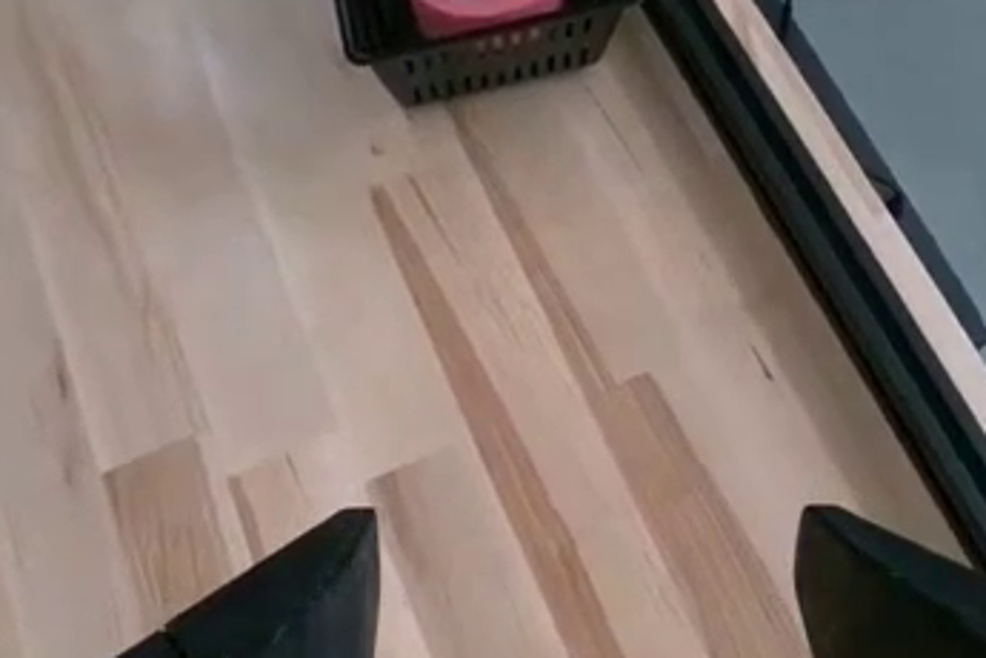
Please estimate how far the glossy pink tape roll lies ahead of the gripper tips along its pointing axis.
0.272 metres
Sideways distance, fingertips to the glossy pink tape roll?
0.032 metres left
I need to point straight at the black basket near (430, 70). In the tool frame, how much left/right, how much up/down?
0.043 metres left / 0.044 metres up
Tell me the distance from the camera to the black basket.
0.358 metres
